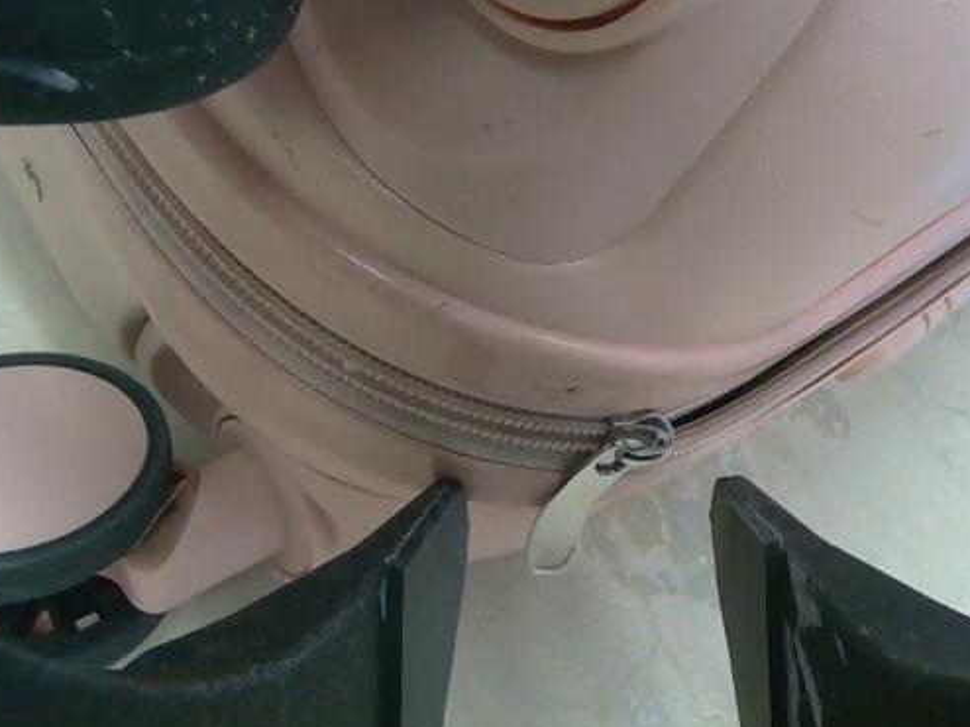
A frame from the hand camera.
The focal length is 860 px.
Relative to where the hand is now, is the wheel at (x=2, y=476) left or right? Tell me briefly. Looks like left.
